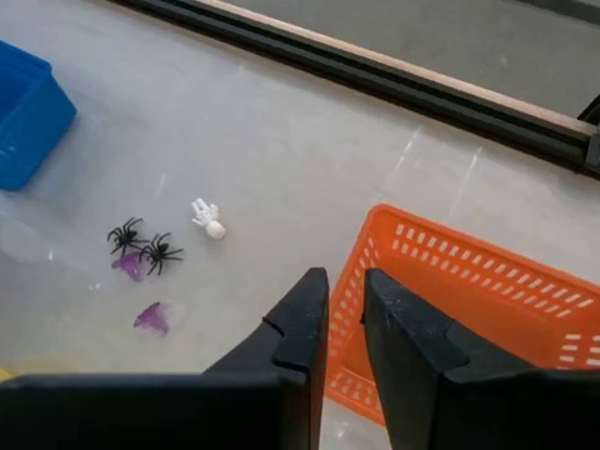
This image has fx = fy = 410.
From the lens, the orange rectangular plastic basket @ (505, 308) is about 264 mm away.
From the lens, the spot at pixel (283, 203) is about 316 mm away.
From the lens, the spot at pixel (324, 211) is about 309 mm away.
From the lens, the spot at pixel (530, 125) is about 296 mm away.
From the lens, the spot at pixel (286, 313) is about 78 mm away.
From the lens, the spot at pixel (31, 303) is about 322 mm away.
